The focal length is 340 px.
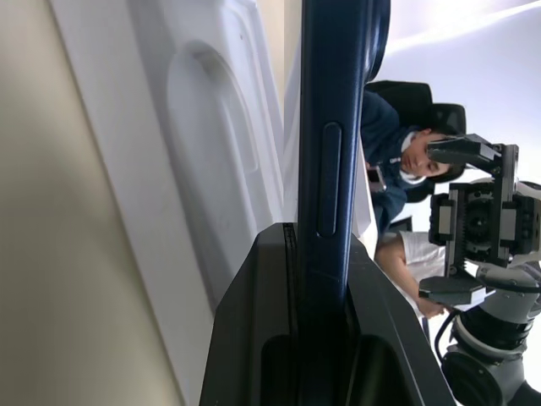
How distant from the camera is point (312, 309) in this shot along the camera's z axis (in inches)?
2.42

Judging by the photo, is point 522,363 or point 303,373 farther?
point 522,363

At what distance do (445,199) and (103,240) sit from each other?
21.7 cm

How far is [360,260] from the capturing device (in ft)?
0.249

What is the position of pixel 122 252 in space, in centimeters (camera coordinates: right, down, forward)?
(-4.7, 1.4, 10.4)

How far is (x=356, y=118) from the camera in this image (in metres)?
0.059

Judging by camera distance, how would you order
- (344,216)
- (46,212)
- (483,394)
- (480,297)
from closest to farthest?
1. (344,216)
2. (46,212)
3. (480,297)
4. (483,394)

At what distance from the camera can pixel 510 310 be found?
0.281 meters

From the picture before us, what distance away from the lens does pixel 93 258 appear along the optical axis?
9.5cm

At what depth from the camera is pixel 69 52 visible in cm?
9.4

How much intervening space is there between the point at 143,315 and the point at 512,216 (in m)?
0.212

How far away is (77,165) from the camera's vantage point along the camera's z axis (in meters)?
0.094

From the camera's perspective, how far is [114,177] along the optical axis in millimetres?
104

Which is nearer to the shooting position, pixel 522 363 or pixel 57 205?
pixel 57 205

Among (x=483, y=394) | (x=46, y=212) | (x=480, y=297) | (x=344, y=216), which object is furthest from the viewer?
(x=483, y=394)

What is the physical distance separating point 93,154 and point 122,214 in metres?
0.020

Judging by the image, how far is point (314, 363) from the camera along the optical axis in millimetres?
63

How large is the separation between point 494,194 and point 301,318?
200 millimetres

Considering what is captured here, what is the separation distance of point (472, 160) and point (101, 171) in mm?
194

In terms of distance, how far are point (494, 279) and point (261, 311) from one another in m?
0.287

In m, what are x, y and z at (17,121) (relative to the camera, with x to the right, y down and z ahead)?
(-0.061, -0.021, 0.079)

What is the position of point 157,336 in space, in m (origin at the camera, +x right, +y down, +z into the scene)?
(-0.038, 0.043, 0.111)

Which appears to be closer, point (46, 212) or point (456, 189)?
point (46, 212)
